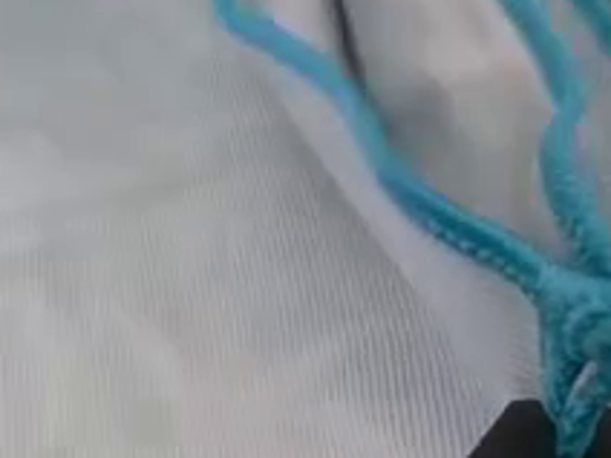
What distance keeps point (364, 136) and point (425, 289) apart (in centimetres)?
3.3

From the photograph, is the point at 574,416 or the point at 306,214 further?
the point at 306,214

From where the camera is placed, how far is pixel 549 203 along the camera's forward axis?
152 mm

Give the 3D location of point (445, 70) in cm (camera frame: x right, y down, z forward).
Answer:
(2.6, -2.9, 17.4)

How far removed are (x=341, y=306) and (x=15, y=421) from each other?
2.39 inches

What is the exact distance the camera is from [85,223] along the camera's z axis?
19.2 centimetres

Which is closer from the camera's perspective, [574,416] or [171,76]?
[574,416]

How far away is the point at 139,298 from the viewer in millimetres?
177

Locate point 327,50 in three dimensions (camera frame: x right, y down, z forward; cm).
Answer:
(0.5, -3.5, 18.8)

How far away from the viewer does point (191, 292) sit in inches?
6.82

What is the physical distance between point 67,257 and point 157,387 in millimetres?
38

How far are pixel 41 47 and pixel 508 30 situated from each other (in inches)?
4.31

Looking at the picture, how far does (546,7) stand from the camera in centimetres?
18.0

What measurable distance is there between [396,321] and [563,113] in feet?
0.158

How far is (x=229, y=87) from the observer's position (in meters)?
0.199

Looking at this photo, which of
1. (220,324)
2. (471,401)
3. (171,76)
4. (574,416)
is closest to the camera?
(574,416)

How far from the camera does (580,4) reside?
178mm

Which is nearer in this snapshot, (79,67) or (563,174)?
(563,174)

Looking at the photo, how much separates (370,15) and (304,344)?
69 mm

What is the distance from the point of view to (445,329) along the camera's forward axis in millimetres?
150

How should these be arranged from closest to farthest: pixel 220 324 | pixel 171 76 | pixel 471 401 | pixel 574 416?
pixel 574 416, pixel 471 401, pixel 220 324, pixel 171 76

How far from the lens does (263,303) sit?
0.166 metres

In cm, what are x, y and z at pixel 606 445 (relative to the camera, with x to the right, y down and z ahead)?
(2.9, 2.1, 8.6)
